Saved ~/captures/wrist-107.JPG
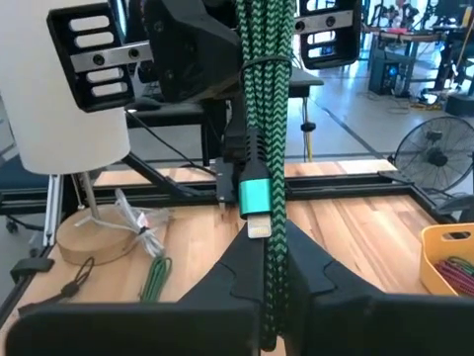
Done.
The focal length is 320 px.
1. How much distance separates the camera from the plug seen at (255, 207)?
About 9 cm.
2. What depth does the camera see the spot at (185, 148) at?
About 301 cm.
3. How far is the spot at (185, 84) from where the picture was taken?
About 18 cm.
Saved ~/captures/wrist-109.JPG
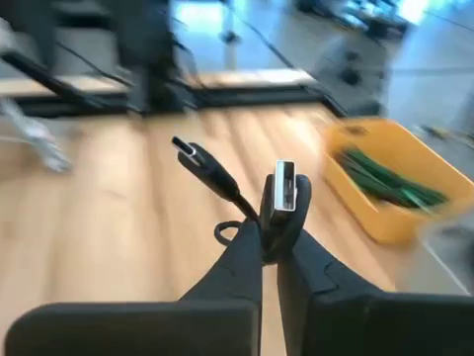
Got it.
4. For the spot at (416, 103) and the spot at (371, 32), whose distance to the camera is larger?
The spot at (371, 32).
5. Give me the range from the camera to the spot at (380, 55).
About 234 cm.
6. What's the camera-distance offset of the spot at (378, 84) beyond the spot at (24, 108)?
About 180 cm.
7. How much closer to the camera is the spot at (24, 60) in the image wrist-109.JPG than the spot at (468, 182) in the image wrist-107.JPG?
187 cm.
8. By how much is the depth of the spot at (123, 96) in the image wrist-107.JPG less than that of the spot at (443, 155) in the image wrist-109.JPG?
199 cm.
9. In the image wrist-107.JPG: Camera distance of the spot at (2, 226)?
About 206 cm.
